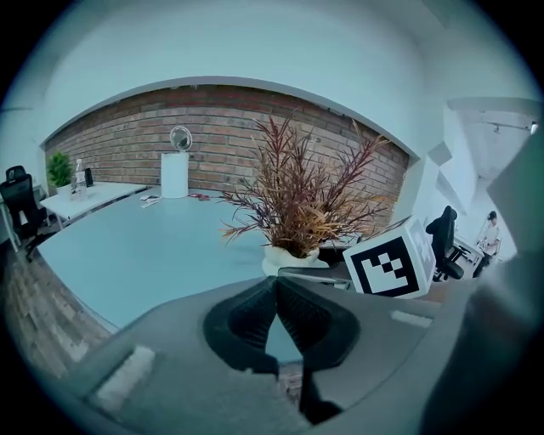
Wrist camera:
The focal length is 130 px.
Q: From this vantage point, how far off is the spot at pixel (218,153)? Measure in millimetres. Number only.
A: 698
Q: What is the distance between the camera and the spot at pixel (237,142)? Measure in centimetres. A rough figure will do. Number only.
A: 69
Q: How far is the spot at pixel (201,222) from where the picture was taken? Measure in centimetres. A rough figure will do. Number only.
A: 39
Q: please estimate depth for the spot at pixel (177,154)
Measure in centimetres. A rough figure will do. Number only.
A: 47
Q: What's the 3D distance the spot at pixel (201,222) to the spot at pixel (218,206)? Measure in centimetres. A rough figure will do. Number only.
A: 16
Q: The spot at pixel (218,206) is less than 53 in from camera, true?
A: Yes.
